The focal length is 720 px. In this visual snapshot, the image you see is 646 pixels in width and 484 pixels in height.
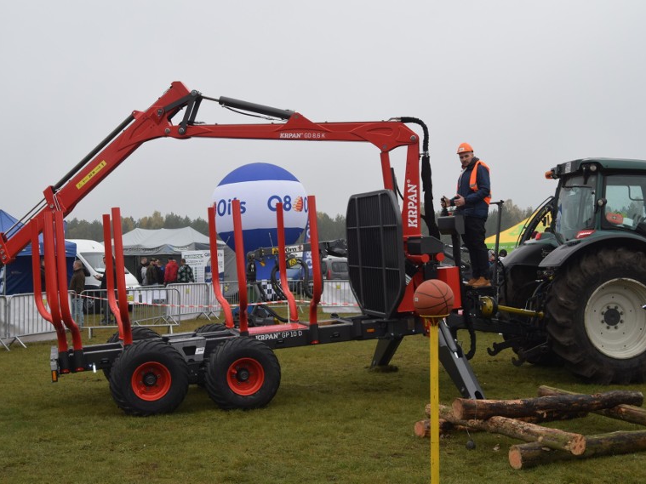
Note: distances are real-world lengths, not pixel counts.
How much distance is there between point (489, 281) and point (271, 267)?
13590 millimetres

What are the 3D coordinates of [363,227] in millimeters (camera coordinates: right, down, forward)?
(467, -169, 8385)

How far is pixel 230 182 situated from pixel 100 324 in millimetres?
7104

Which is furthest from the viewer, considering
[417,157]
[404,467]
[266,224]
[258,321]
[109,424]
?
[266,224]

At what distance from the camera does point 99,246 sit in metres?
26.7

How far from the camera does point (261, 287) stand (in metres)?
15.9

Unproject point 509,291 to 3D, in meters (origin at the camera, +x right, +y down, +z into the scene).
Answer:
(2.50, 0.66, 9.61)

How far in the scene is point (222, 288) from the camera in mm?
19676

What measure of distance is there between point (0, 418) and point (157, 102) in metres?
3.78

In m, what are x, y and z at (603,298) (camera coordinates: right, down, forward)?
(3.31, 0.66, 8.44)

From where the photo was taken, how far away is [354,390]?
8527mm

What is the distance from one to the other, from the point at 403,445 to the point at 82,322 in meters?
11.7

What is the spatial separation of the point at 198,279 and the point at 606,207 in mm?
23609

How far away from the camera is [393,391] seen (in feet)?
27.6

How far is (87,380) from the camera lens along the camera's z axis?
9759mm

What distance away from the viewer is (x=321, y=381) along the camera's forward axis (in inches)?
364

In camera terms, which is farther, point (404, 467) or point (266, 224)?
point (266, 224)

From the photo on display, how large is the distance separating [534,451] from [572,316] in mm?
3348

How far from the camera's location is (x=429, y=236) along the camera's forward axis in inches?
312

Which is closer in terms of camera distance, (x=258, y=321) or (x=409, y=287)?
(x=409, y=287)

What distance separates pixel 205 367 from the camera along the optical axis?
24.8 feet

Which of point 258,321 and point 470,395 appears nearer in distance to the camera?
point 470,395

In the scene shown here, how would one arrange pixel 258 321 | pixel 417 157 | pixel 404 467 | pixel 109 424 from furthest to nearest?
1. pixel 258 321
2. pixel 417 157
3. pixel 109 424
4. pixel 404 467
